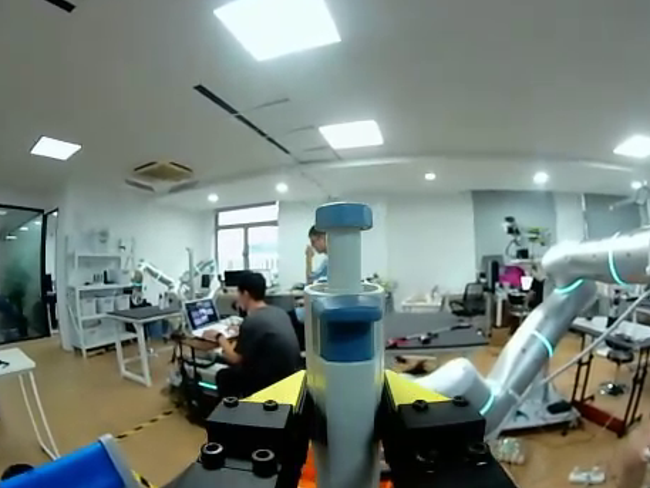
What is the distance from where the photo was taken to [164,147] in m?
3.033

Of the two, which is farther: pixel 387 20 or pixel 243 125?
pixel 243 125

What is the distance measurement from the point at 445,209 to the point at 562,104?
3.224 m

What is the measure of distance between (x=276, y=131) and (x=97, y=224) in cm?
325.2

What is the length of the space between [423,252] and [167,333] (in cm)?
454.4

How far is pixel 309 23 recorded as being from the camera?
1382mm

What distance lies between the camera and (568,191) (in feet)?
14.454

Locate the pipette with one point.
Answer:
(343, 317)

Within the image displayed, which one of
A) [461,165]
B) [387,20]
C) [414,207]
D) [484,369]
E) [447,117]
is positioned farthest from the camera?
[414,207]

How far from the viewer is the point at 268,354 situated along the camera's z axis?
1.740 m

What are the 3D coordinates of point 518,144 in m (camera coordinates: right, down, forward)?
(2.341, -1.267, 3.017)

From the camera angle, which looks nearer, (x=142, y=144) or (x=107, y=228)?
(x=142, y=144)

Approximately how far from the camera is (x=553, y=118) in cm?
221.4

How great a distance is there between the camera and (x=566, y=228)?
14.470 ft

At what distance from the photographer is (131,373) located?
2.603m

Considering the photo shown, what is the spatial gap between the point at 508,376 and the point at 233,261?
224.20 inches

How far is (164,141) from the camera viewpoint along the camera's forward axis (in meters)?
2.893

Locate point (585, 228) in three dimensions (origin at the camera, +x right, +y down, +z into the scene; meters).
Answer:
(4.979, -0.393, 4.219)
